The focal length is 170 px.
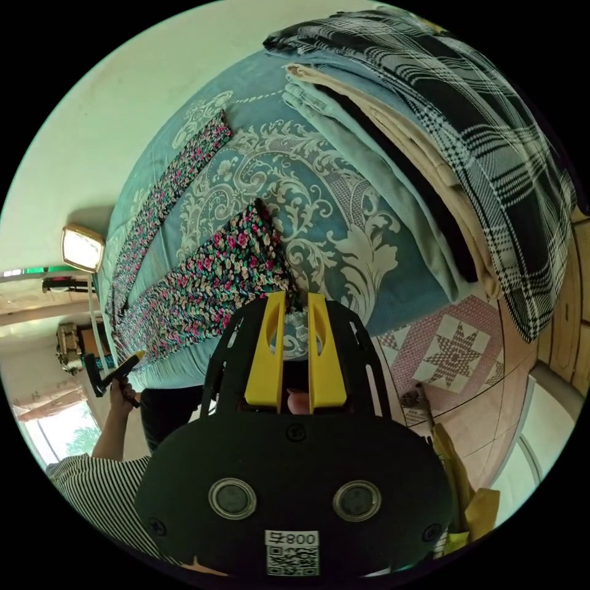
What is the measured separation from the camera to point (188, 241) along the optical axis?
35.4 cm

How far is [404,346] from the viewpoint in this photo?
793mm

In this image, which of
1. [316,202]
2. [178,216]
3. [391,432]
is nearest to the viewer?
[391,432]

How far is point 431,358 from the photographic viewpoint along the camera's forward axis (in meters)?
0.739

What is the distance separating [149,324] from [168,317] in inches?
7.12

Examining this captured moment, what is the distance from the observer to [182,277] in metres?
0.350

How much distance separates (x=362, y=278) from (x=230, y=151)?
39.9 cm

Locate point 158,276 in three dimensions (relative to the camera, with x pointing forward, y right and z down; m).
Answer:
(0.423, -0.415, -0.072)

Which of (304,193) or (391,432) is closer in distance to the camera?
(391,432)

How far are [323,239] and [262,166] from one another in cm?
19.7

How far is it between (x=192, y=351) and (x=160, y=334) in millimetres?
153

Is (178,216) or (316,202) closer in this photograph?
(316,202)

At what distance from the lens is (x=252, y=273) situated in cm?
27.7

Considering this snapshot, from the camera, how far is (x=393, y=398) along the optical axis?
2.749 feet

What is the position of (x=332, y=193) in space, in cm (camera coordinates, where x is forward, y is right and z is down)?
(22.6, 5.6, -16.1)

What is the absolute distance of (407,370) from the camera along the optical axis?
0.796m

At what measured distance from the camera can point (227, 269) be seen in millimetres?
298

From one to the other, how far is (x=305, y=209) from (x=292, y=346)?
0.217 metres

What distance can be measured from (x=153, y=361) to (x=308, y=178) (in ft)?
2.411

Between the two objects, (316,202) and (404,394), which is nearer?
(316,202)

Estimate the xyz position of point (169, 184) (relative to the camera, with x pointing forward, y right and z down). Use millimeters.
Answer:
(386, -402, -373)

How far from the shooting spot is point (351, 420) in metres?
0.047

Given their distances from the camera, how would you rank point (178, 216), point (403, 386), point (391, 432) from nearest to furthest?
point (391, 432) → point (178, 216) → point (403, 386)
